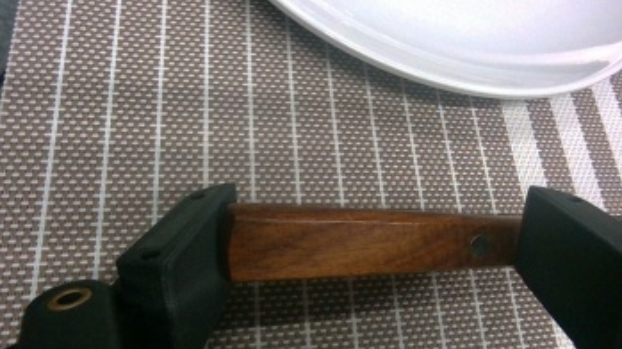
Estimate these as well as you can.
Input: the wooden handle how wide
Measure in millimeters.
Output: 13 mm.
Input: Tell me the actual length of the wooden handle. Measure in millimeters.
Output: 65 mm.
